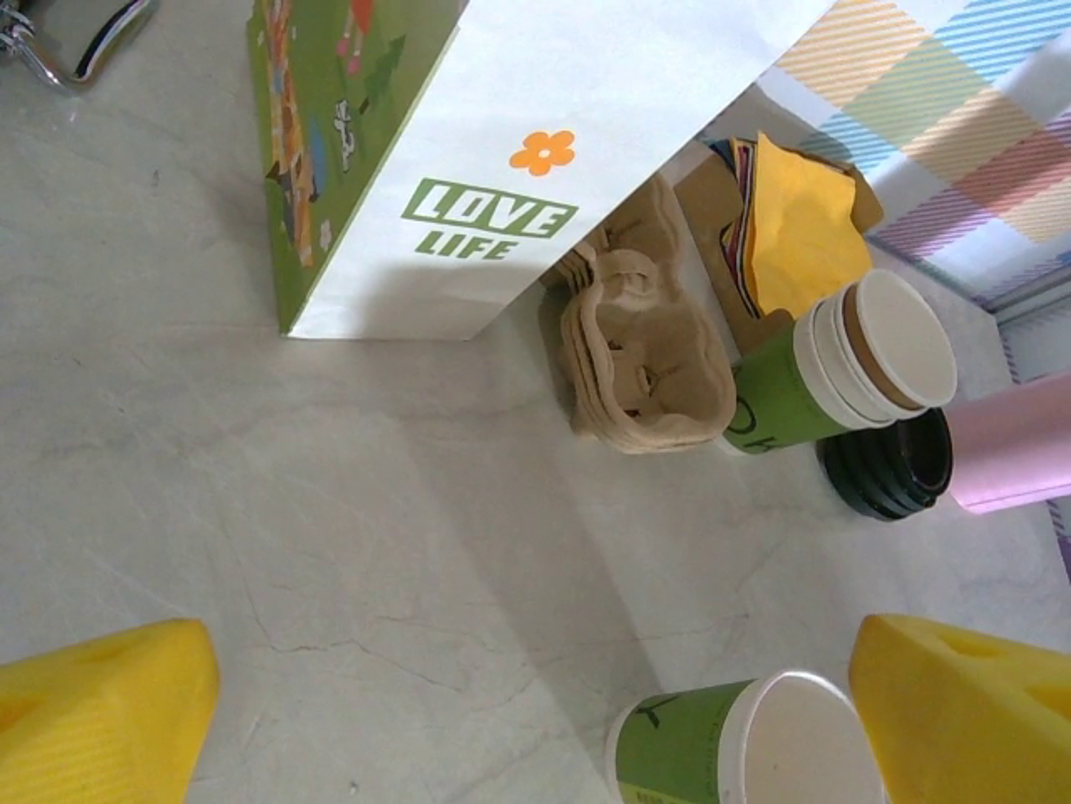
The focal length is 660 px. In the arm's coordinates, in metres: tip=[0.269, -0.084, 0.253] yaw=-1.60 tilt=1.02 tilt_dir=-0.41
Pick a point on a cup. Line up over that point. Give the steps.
Cup: pixel (778, 737)
Spot straight below the gripper: (235, 703)
Gap right in the picture ~ 0.242 m
Gap up in the picture ~ -0.015 m
Picture right, in the arm's axes = (cos(yaw), sin(yaw)) = (cos(-1.60), sin(-1.60)) = (-0.029, -1.000)
Picture up, in the arm's axes = (-sin(yaw), cos(yaw)) = (1.000, -0.029)
Move = gap right * picture right + gap up * picture up = 0.242 * (-0.029, -1.000) + (-0.015) * (1.000, -0.029) = (-0.022, -0.242) m
New position = tip + move = (0.269, -0.084) + (-0.022, -0.242) = (0.247, -0.326) m
Distance to move = sqrt((-0.022)**2 + (-0.242)**2) = 0.243 m
Lined up before the move (within 0.02 m)? 0.243 >= 0.02, so no
